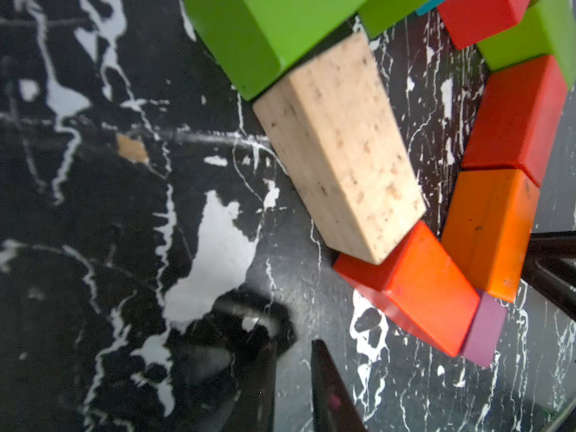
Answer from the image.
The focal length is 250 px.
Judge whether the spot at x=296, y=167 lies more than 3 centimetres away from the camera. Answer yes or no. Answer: yes
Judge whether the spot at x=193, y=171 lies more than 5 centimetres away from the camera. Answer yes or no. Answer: yes
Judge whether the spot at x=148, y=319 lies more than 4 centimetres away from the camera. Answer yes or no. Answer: yes
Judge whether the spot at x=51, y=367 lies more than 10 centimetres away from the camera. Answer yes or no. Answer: no
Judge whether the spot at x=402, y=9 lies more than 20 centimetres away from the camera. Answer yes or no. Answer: no
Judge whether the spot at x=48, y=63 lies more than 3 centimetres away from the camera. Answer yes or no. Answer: yes
